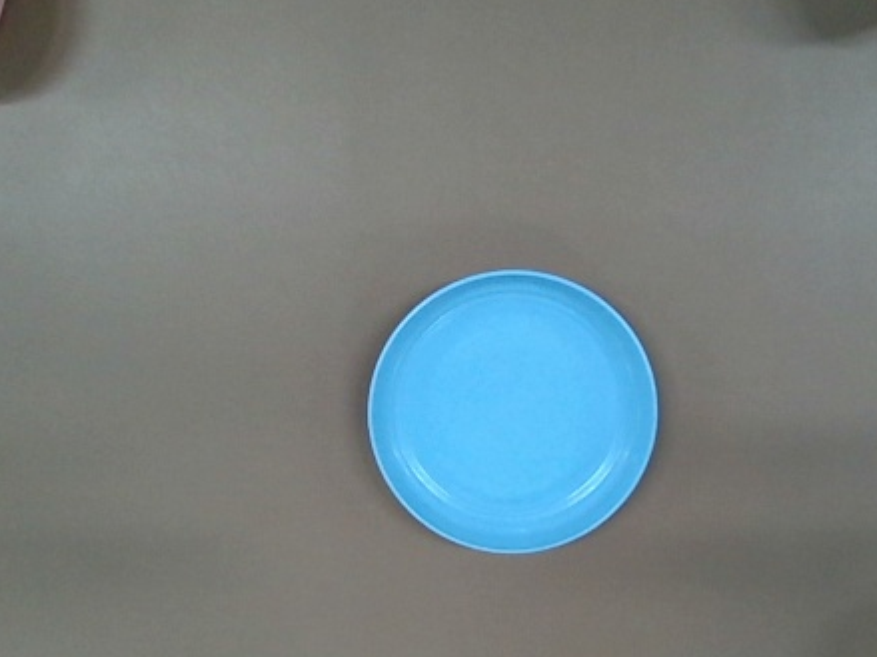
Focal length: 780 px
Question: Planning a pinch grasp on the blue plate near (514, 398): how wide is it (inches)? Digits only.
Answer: 7.8

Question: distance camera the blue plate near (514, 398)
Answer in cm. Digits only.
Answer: 54.5

